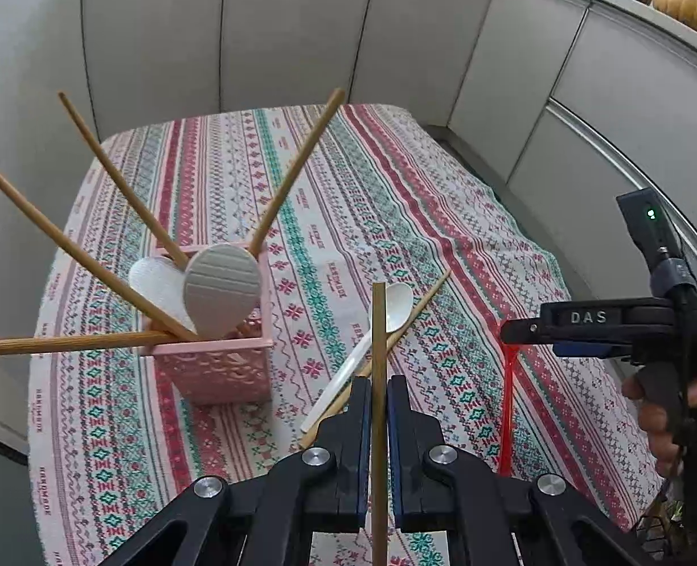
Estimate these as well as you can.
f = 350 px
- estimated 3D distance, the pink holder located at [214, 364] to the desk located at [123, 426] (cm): 12.2
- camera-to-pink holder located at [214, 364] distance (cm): 19.8
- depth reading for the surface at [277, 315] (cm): 31.0
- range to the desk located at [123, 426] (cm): 22.1
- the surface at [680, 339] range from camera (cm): 11.9
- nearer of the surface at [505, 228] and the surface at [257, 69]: surface at [505, 228]
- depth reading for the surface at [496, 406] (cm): 28.2
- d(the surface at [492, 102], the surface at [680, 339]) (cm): 107.8
